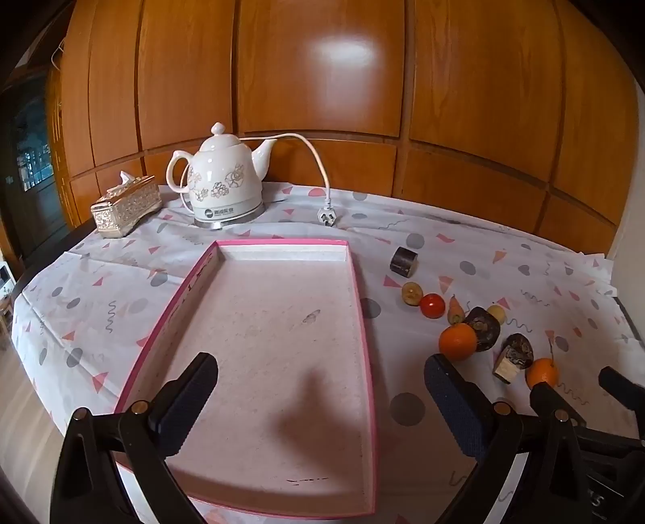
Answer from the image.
Could you check which is nearer to the camera, the spot at pixel column 242, row 159 or the spot at pixel column 360, row 402?
[A] the spot at pixel column 360, row 402 [B] the spot at pixel column 242, row 159
-> [A] the spot at pixel column 360, row 402
Straight-line distance, the spot at pixel column 381, row 301 to the spot at pixel column 360, row 402?
[A] 2.9 cm [B] 6.1 cm [C] 12.8 cm
-> [C] 12.8 cm
What's the camera's distance to the spot at pixel column 409, row 392?
[A] 64.4 cm [B] 18.4 cm [C] 9.9 cm [D] 34.4 cm
-> [B] 18.4 cm
Say which is more distant from the camera: the spot at pixel column 381, row 301 or the spot at pixel column 508, row 150.
[A] the spot at pixel column 508, row 150 [B] the spot at pixel column 381, row 301
-> [A] the spot at pixel column 508, row 150
From this vantage point, how far off is the spot at pixel column 408, row 196?
[A] 23.5 cm [B] 49.7 cm [C] 105.0 cm
-> [B] 49.7 cm
